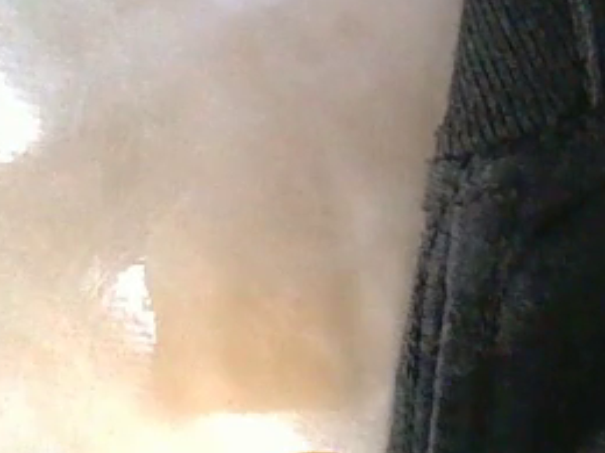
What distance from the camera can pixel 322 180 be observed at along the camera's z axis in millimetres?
96

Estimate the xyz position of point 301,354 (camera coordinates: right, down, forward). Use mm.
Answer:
(0, 14, 105)

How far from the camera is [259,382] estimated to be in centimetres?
10.7

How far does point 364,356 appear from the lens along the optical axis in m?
0.10

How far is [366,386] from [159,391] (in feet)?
0.08

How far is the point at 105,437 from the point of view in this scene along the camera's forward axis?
0.11 metres

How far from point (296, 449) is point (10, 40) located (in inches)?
2.17

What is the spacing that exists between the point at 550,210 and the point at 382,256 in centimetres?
2.3

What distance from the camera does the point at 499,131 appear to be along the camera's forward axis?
0.268 ft

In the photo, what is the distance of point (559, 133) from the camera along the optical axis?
80 mm

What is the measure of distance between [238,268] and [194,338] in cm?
1.0

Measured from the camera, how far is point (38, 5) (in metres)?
0.09

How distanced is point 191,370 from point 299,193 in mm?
25

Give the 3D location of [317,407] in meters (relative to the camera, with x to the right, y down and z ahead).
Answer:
(0.002, 0.021, 0.108)

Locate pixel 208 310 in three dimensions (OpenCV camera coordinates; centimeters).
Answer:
(-1.0, 0.9, 10.3)

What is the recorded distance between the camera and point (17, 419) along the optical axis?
11.0cm

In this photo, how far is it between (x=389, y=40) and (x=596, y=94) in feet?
0.07

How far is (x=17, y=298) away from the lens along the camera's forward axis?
104 mm
